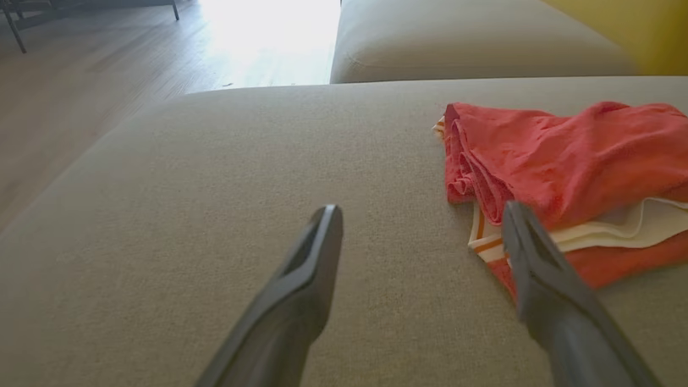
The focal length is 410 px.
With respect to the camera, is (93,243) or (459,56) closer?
(93,243)

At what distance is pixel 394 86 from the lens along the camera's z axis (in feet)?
1.589

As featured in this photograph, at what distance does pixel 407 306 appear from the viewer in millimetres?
229

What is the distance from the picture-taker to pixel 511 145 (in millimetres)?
280

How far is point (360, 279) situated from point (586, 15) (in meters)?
0.967

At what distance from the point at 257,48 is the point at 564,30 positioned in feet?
4.626

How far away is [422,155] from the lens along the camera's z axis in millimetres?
339

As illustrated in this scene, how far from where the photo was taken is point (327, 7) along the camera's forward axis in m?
2.511

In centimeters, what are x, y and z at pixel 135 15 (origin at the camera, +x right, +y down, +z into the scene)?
(-113.3, -98.3, 244.4)

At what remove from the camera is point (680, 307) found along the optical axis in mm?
205

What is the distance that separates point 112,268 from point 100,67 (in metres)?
1.760

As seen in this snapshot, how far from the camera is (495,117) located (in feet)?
1.003

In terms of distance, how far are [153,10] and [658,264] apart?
2.831 metres

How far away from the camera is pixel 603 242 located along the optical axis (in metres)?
0.217

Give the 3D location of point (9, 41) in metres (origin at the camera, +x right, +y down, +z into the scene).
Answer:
(-1.516, -0.699, 2.089)

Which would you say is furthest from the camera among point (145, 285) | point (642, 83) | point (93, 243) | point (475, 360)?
point (642, 83)

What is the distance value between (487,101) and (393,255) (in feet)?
0.809

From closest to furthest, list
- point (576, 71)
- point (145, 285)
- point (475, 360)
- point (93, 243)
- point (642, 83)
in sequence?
point (475, 360), point (145, 285), point (93, 243), point (642, 83), point (576, 71)

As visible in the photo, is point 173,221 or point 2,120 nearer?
point 173,221

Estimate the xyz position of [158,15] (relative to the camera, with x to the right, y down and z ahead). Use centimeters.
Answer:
(-99.9, -97.4, 240.8)

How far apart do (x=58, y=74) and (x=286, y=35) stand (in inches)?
35.29

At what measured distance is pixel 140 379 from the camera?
8.54 inches

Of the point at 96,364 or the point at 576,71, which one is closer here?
the point at 96,364
